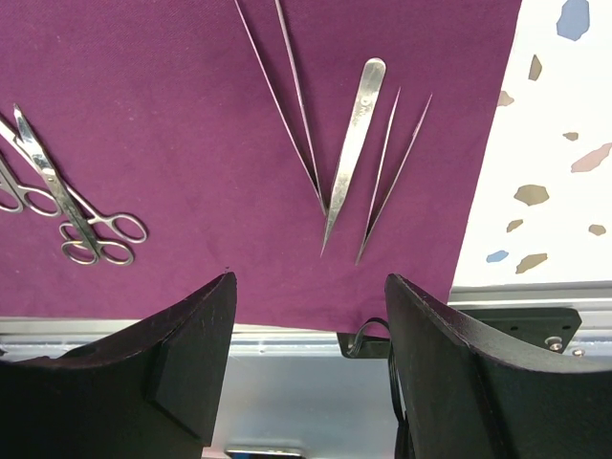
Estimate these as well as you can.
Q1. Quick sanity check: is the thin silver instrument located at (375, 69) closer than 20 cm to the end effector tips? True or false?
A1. true

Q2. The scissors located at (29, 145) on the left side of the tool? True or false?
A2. true

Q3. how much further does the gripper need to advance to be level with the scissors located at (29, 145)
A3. 10 cm

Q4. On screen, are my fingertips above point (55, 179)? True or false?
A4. false

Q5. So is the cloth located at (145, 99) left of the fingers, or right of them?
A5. left

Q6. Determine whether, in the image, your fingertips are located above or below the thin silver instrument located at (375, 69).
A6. below

